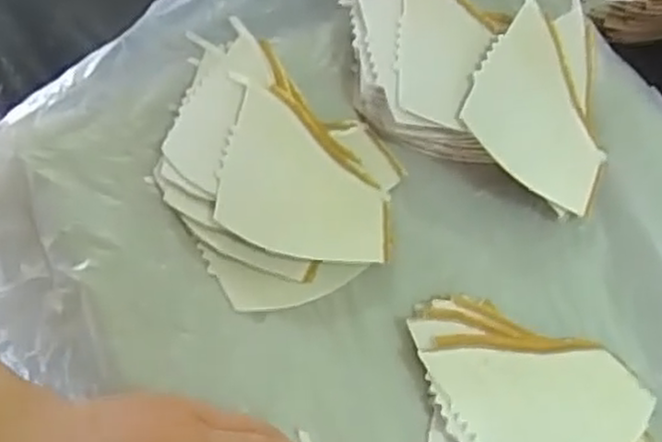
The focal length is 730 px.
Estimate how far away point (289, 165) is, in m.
0.329
